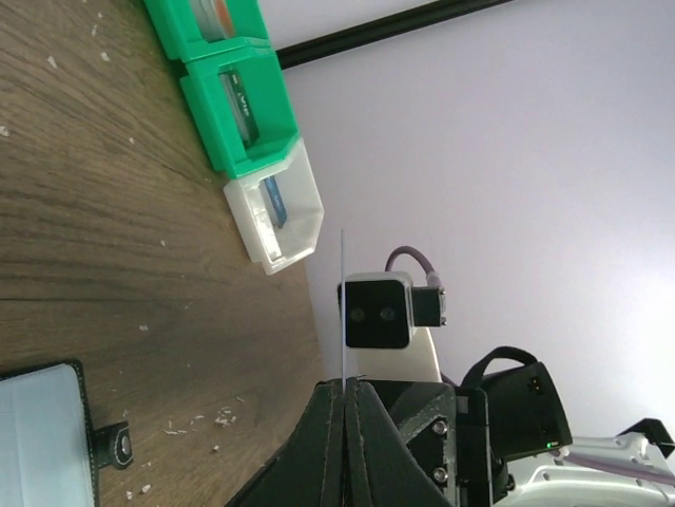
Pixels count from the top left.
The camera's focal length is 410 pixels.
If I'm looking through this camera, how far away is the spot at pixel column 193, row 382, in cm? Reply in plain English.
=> From the lens, the spot at pixel column 193, row 382 is about 34.2 cm away.
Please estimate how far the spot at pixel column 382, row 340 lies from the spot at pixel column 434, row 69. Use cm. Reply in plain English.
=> The distance separating the spot at pixel column 382, row 340 and the spot at pixel column 434, row 69 is roughly 73.9 cm.
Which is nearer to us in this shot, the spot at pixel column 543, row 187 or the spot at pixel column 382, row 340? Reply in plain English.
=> The spot at pixel column 543, row 187 and the spot at pixel column 382, row 340 differ in depth, and the closer of them is the spot at pixel column 382, row 340.
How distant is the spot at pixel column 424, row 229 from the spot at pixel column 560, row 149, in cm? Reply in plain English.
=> The direct distance between the spot at pixel column 560, row 149 and the spot at pixel column 424, row 229 works out to 28.9 cm.
